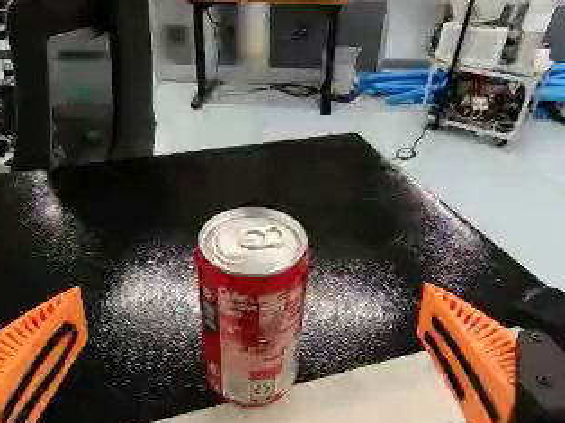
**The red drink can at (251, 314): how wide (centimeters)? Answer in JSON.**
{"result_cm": 5.2}

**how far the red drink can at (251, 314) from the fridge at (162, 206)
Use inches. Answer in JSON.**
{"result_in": 9.8}

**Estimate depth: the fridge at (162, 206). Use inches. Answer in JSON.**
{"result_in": 17.1}

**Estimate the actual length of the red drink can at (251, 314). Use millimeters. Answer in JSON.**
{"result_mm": 113}

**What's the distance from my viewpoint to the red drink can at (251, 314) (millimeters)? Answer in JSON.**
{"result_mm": 209}

